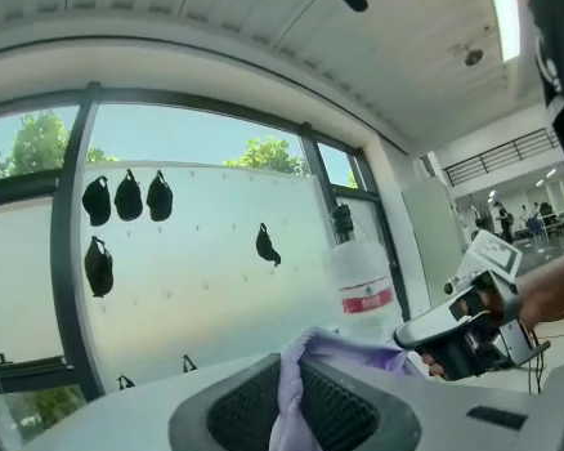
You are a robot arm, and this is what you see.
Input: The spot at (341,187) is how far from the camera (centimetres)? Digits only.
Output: 177.8
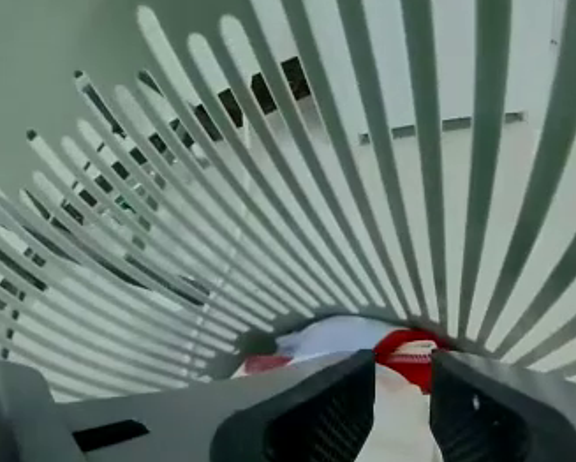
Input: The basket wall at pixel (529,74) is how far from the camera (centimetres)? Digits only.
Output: 19.3
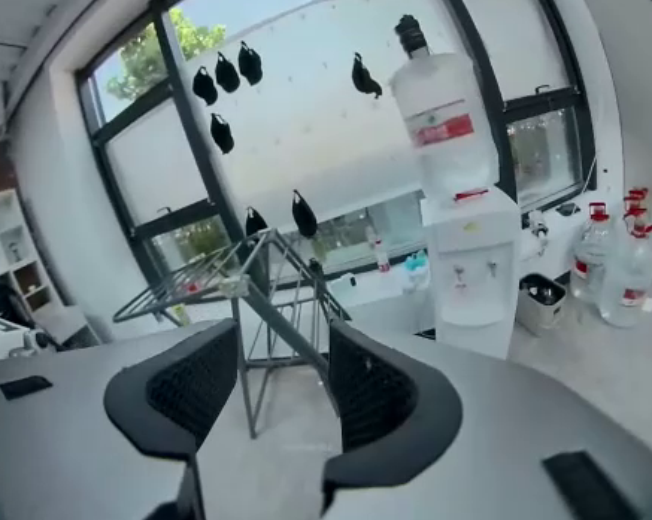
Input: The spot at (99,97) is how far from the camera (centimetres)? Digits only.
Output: 88.4
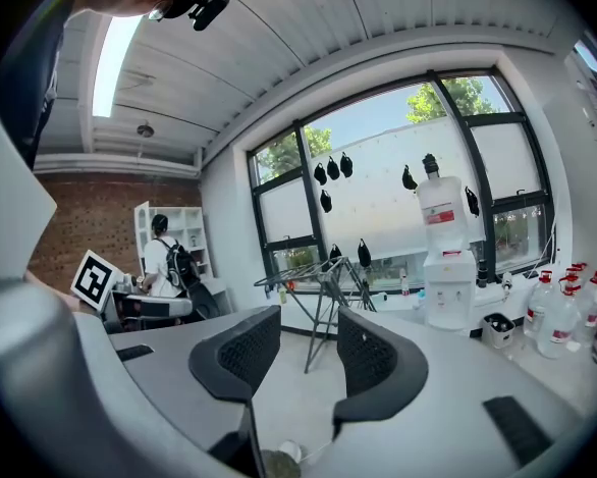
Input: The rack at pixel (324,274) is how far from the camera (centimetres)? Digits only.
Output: 88.2
